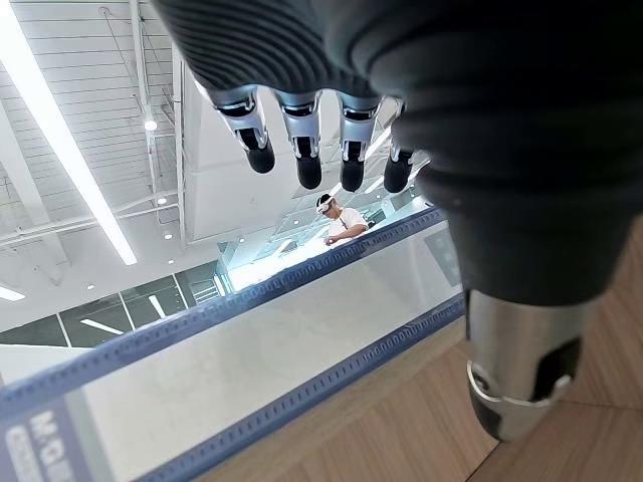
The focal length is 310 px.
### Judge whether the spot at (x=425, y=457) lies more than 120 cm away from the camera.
No.

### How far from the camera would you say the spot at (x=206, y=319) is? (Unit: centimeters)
About 9.8 cm from the camera.

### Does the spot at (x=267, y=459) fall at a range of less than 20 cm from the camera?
Yes.

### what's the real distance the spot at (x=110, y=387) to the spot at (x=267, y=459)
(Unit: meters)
Straight line: 0.053 m.

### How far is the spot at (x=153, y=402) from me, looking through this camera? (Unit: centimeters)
8.9 cm or so.

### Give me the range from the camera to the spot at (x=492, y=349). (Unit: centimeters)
Maybe 7.7 cm.

